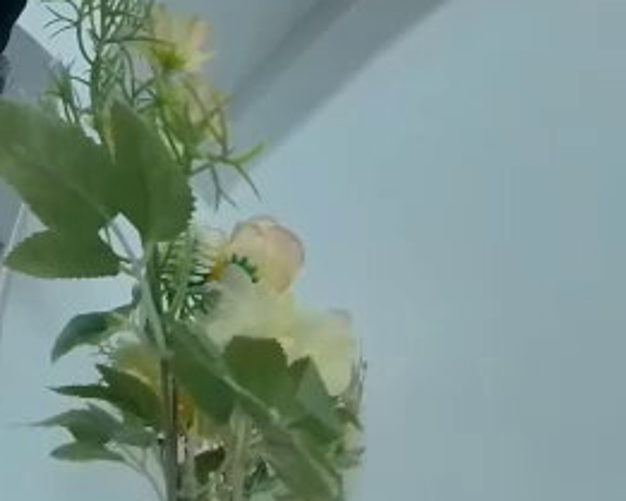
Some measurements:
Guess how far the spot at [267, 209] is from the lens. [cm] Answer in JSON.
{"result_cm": 31.6}

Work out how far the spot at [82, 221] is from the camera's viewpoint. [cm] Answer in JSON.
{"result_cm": 10.0}

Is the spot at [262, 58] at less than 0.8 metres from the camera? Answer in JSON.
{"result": true}

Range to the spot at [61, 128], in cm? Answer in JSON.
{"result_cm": 9.7}

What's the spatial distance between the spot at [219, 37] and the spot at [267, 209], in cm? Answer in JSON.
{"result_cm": 21.7}

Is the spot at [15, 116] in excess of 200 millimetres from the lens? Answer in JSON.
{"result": false}

